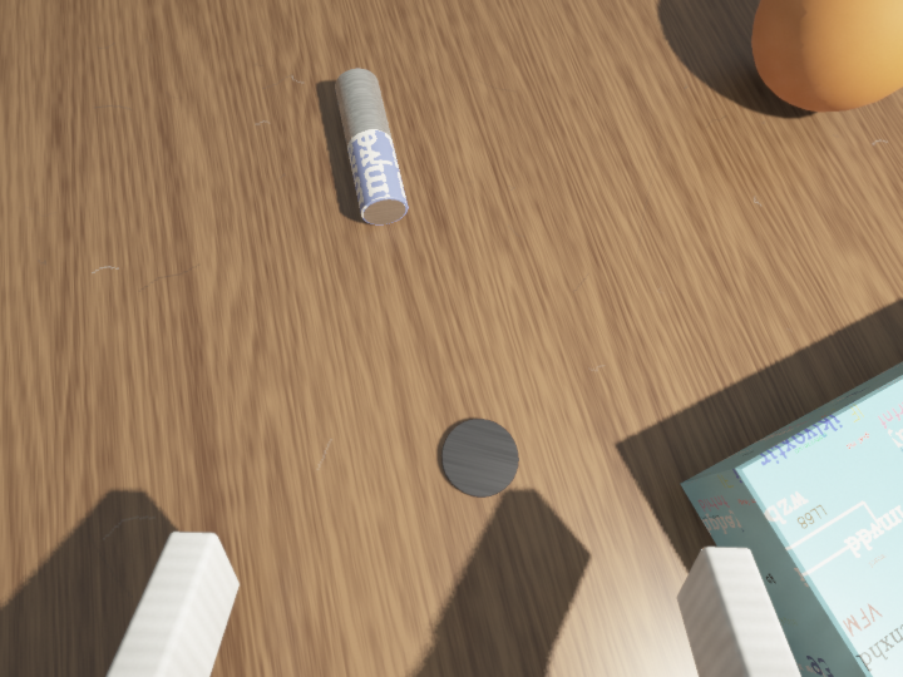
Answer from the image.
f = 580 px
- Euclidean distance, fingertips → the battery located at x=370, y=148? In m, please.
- roughly 0.120 m
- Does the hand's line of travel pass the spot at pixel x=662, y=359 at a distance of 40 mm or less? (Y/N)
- N
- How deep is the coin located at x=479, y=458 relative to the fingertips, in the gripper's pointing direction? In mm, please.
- Still 37 mm.
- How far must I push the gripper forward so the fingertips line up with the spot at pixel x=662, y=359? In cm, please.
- Around 7.0 cm to go.
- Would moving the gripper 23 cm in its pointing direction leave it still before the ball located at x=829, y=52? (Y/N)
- N
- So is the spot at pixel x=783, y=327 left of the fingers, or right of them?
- The answer is right.
